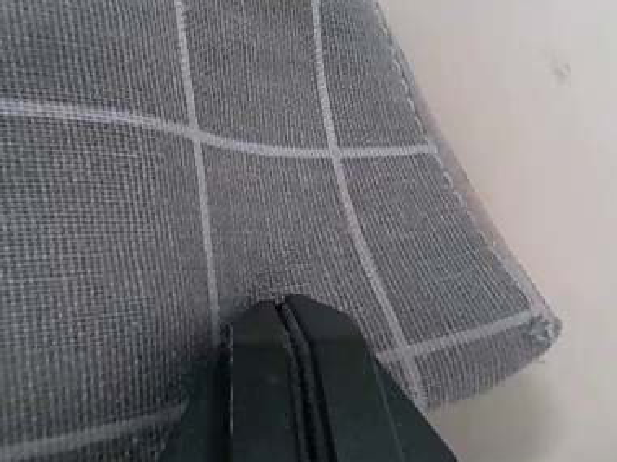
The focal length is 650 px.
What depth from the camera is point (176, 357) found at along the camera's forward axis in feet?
0.281

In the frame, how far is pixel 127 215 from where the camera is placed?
8.6cm

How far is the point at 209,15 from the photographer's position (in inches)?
4.25

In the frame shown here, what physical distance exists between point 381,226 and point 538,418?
0.047 m

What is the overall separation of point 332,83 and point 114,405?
7.5 cm

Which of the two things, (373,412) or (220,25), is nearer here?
(373,412)

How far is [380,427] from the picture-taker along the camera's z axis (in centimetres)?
6.6

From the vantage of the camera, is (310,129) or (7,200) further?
(310,129)

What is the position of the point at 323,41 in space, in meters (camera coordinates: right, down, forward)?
(0.003, -0.037, 0.127)

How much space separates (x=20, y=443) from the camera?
69 millimetres

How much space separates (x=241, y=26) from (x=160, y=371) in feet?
0.205

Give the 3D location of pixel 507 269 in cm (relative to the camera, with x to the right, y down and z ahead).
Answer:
(3.7, 0.7, 12.5)

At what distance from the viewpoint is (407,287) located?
111 mm

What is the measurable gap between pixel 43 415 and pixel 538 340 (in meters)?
0.088

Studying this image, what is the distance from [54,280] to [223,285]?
26mm

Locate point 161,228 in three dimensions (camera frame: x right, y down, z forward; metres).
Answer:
(-0.021, 0.000, 0.089)

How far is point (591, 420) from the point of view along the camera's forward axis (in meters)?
0.126

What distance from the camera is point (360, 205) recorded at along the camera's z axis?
11.7cm

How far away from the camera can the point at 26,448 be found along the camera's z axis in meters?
0.069

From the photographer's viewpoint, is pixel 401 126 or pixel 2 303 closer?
pixel 2 303

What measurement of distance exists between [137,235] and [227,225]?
0.65 inches
